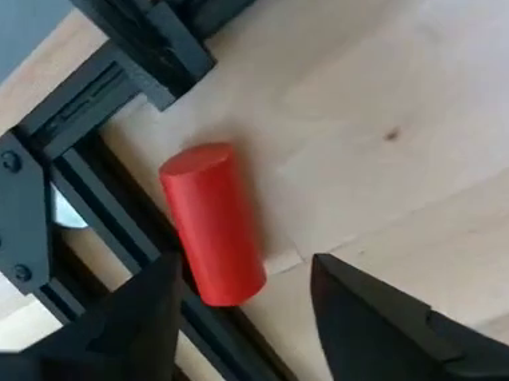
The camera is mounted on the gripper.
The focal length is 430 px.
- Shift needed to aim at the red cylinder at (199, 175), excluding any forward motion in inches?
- Correction is 0.3in to the left and 0.4in up.
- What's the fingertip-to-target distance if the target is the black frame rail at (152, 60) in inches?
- Approximately 2.8in.
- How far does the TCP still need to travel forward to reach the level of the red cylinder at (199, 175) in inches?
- That'd be 2.0in.
